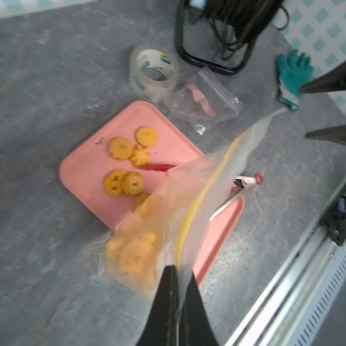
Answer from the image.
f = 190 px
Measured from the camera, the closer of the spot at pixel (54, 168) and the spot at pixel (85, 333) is the spot at pixel (85, 333).
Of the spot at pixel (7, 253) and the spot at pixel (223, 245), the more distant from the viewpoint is the spot at pixel (223, 245).
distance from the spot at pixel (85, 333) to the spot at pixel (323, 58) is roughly 0.91 metres
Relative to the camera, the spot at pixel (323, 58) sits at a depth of 0.62 metres.
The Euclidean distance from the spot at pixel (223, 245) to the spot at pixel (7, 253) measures 0.35 metres.
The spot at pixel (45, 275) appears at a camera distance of 0.29 metres.
